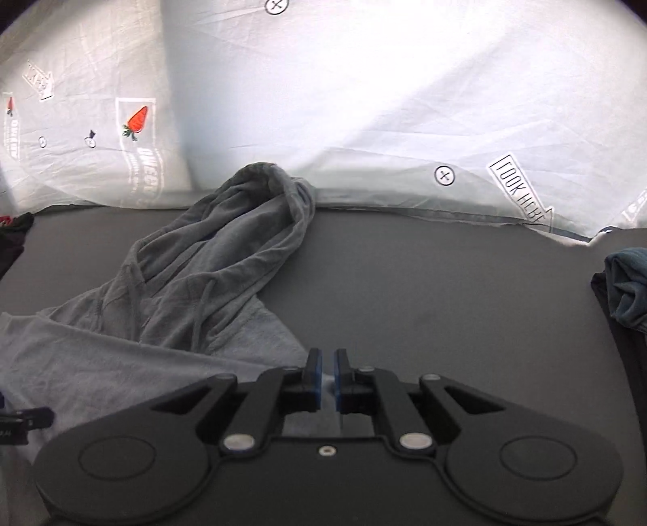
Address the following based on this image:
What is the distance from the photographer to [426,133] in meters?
0.344

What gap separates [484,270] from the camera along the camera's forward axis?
12.28 inches

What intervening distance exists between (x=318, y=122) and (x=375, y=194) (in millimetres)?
124

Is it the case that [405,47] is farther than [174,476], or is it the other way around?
[405,47]

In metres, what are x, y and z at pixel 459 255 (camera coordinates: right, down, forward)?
(0.151, -0.029, 0.330)

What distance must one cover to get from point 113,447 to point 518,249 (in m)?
0.424

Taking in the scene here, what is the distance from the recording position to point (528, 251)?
1.111 ft

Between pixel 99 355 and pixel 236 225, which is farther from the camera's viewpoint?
pixel 236 225

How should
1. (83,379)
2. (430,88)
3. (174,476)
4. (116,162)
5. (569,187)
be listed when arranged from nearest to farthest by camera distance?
(174,476) < (83,379) < (430,88) < (569,187) < (116,162)

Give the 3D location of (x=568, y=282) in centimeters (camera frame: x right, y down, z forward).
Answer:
(30.4, 0.2, 29.7)

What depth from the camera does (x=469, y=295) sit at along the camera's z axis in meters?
0.286

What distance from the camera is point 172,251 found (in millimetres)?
311

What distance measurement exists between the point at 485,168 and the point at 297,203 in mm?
265

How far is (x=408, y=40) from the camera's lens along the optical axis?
0.245 m

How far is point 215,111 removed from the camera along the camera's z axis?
1.078 feet

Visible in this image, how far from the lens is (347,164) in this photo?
0.392m

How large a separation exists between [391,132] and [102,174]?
0.501m

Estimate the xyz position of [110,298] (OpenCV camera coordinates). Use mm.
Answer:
(-224, 18, 247)

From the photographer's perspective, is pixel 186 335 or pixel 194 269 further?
pixel 194 269

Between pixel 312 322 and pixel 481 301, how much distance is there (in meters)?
0.171

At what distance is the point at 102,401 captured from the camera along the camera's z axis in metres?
0.182

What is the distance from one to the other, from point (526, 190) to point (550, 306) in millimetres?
188

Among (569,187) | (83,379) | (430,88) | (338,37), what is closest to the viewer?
(83,379)
